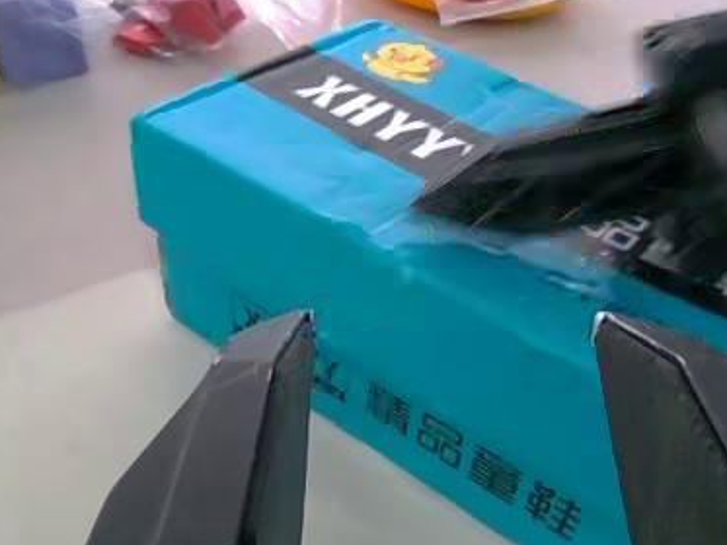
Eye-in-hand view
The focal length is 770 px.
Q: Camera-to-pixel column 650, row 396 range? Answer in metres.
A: About 0.082 m.
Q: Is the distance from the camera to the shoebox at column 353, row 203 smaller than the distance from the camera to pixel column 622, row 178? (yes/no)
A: No.
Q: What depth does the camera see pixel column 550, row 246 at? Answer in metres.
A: About 0.230 m.
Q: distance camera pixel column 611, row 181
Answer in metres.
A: About 0.202 m.
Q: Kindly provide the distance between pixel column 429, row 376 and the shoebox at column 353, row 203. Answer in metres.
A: About 0.057 m.
